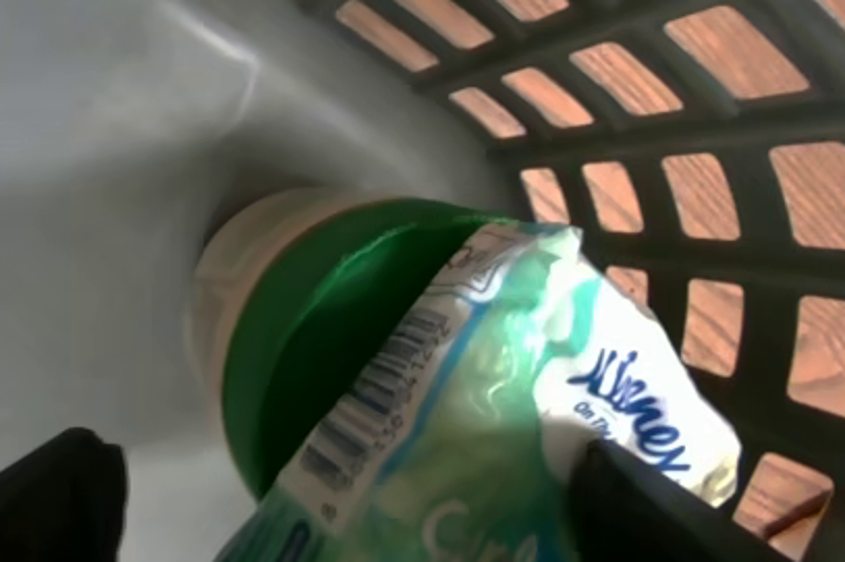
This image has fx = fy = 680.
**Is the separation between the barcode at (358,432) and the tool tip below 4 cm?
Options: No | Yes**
Yes

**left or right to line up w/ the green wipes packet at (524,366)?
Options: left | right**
right

